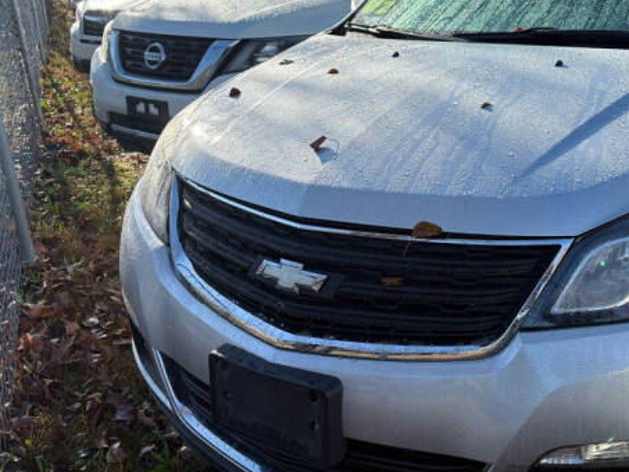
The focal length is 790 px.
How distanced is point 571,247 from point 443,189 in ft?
0.99

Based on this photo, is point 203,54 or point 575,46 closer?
point 575,46

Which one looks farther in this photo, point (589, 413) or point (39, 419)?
point (39, 419)

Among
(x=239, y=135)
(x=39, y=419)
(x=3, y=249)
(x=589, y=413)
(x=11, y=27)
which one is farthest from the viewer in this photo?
(x=11, y=27)

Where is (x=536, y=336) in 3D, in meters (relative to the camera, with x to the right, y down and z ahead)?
(0.44, 0.20, 1.54)

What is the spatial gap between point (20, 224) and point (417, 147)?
300cm

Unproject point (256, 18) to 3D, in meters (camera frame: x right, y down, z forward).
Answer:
(-0.37, -1.40, 5.07)

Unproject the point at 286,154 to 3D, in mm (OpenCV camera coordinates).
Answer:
(-68, -206, 2005)

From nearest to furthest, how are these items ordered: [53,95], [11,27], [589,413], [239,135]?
1. [589,413]
2. [239,135]
3. [11,27]
4. [53,95]

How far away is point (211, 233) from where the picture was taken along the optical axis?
2075mm

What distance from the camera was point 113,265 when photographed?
176 inches

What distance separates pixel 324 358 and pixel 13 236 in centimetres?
296

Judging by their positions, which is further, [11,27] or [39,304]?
[11,27]

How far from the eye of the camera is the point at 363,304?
5.62 ft

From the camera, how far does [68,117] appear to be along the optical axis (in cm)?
806

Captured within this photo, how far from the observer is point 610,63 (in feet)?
7.10

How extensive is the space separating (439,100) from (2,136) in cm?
276

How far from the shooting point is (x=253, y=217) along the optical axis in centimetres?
194

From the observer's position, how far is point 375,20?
308cm

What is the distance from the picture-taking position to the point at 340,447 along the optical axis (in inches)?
68.9

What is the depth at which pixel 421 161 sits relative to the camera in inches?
71.1

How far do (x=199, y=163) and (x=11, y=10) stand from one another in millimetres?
5520

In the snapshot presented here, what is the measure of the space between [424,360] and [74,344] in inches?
95.7
